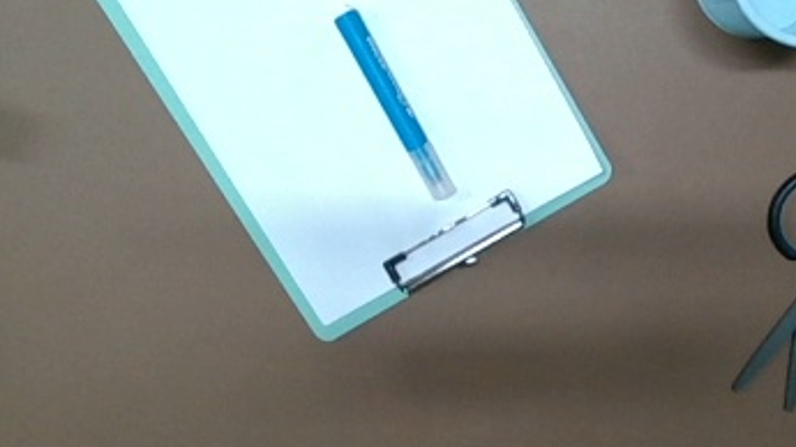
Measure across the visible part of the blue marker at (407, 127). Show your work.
True size: about 13.0 cm
Opposite edges: (344, 13), (447, 198)
Size in the image = sqrt((447 - 344)^2 + (198 - 13)^2) = 212 px
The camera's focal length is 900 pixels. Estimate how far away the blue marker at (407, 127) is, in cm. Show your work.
Distance = focal length * true size / size in the image = 900 * 13.0 / 212 = 55.2 cm
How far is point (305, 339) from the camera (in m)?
0.59
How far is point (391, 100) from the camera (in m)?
0.55
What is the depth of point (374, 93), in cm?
55.1
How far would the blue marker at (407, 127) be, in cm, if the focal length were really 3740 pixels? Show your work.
Distance = focal length * true size / size in the image = 3740 * 13.0 / 212 = 229.3 cm
